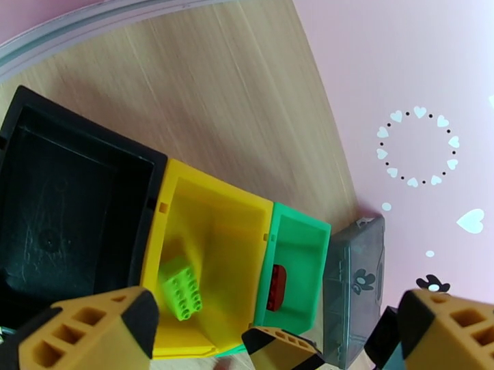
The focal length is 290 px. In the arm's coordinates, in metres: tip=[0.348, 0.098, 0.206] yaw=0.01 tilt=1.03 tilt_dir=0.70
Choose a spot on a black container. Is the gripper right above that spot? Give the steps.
Black container: pixel (82, 125)
Spot straight below the gripper: (129, 250)
Gap right in the picture: about -0.038 m
Gap up in the picture: about 0.077 m
Picture right, in the arm's axes = (cos(yaw), sin(yaw)) = (cos(0.01), sin(0.01)) = (1.000, 0.010)
Picture up, in the arm's axes = (-sin(yaw), cos(yaw)) = (-0.010, 1.000)
Move = gap right * picture right + gap up * picture up = -0.038 * (1.000, 0.010) + 0.077 * (-0.010, 1.000) = (-0.039, 0.077) m
Target = tip + move = (0.348, 0.098) + (-0.039, 0.077) = (0.309, 0.175) m
Length of the move = sqrt((-0.039)^2 + 0.077^2) = 0.086 m
Lined up (within 0.02 m)? 0.086 >= 0.02, so no
